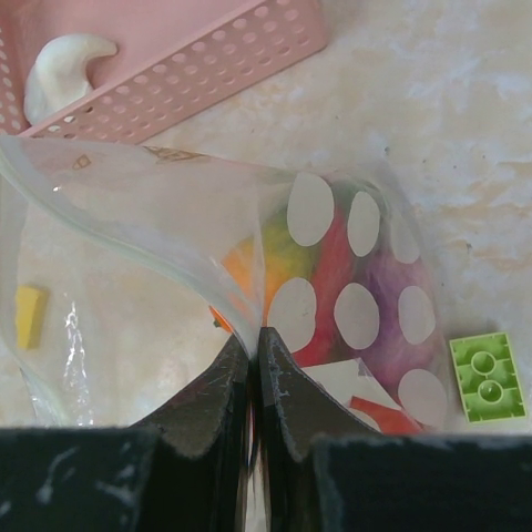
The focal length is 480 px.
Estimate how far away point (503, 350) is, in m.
0.27
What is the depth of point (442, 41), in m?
0.32
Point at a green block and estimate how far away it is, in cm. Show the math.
Position in the image: (484, 368)
Opposite edges: (478, 336), (496, 419)
Apparent size = √((496 − 478)² + (419 − 336)²) = 85 px
Physical size ≈ 4.6 cm
Distance = focal length × physical size / apparent size = 480 × 4.6 / 85 = 26.0 cm
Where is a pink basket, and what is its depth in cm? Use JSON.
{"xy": [201, 47], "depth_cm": 29.8}
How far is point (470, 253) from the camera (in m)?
0.30
